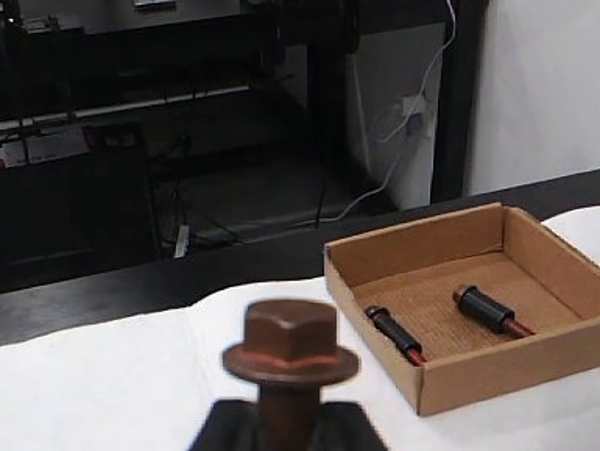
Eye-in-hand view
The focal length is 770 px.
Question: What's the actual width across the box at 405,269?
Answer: 0.169 m

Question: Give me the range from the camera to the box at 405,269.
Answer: 0.599 m

